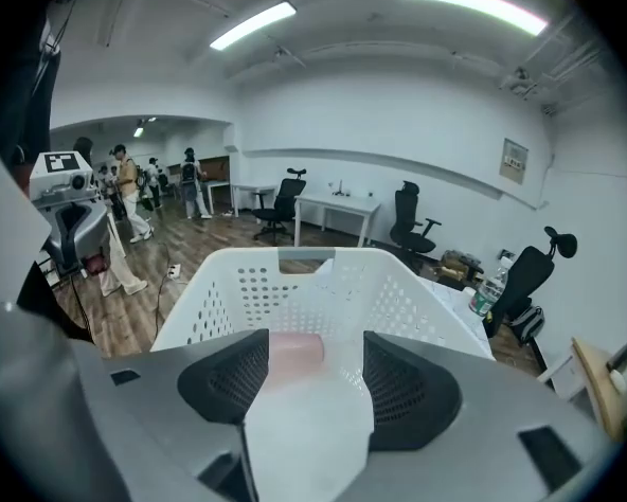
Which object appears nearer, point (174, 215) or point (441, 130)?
point (441, 130)

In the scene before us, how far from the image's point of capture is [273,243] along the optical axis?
2.49m

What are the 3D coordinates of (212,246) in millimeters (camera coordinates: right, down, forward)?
(-1594, -83, 2284)

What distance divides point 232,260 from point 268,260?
47mm

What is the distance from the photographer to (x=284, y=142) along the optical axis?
2.70m

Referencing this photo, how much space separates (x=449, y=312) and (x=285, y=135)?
3422mm

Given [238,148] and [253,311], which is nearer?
[253,311]

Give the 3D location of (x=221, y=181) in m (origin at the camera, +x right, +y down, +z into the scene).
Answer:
(-2.413, -1.850, 3.727)

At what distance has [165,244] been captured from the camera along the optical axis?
2.22m

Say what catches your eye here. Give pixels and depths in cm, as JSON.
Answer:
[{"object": "cup", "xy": [296, 358], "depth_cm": 26.3}]

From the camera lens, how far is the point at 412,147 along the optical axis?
6.026ft

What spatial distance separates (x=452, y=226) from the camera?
1984mm

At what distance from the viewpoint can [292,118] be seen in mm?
2416

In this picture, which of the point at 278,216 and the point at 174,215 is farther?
the point at 174,215

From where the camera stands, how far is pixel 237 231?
278.6cm

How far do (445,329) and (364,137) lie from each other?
273.3 cm

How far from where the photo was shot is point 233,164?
344.2cm

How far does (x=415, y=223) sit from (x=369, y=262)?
2069mm
